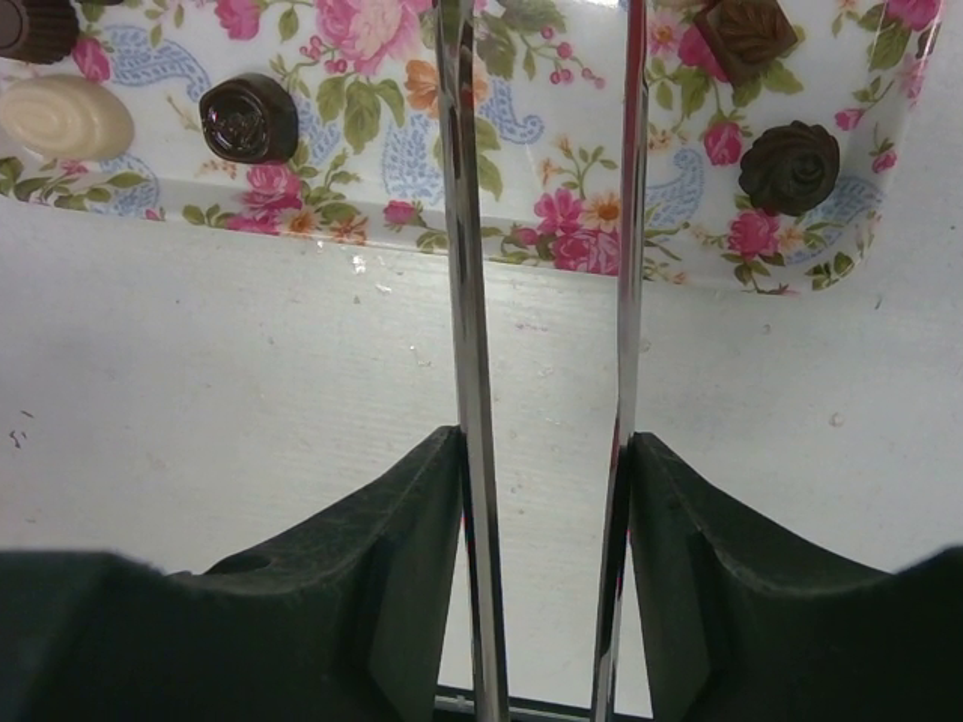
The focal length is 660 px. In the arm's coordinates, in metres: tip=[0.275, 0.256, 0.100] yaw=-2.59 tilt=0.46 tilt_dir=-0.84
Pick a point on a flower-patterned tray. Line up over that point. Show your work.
Flower-patterned tray: pixel (346, 48)
Where the gripper would land: (569, 306)
Offset right in the image ≈ -0.069 m
Offset up in the image ≈ 0.084 m
Image right, in the arm's axes = (cos(yaw), sin(yaw)) = (cos(-2.59), sin(-2.59)) = (-0.852, -0.524)
Image up, in the arm's axes = (-sin(yaw), cos(yaw)) = (0.524, -0.852)
Move = offset right · image right + offset up · image up = -0.069 · (-0.852, -0.524) + 0.084 · (0.524, -0.852) = (0.103, -0.035) m
Target = tip + move = (0.275, 0.256) + (0.103, -0.035) = (0.378, 0.221) m
Length of the move = √(0.103² + (-0.035)²) = 0.109 m
Already lined up (within 0.02 m)? 0.109 ≥ 0.02, so no
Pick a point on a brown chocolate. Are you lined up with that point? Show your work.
Brown chocolate: pixel (789, 166)
Where the gripper would land: (569, 306)
Offset right in the image ≈ 0.067 m
Offset up in the image ≈ 0.052 m
Image right, in the arm's axes = (cos(yaw), sin(yaw)) = (cos(-2.59), sin(-2.59)) = (-0.852, -0.524)
Image up, in the arm's axes = (-sin(yaw), cos(yaw)) = (0.524, -0.852)
Move = offset right · image right + offset up · image up = 0.067 · (-0.852, -0.524) + 0.052 · (0.524, -0.852) = (-0.030, -0.079) m
Target = tip + move = (0.275, 0.256) + (-0.030, -0.079) = (0.245, 0.177) m
Length of the move = √((-0.030)² + (-0.079)²) = 0.085 m
Lined up (within 0.02 m)? 0.085 ≥ 0.02, so no
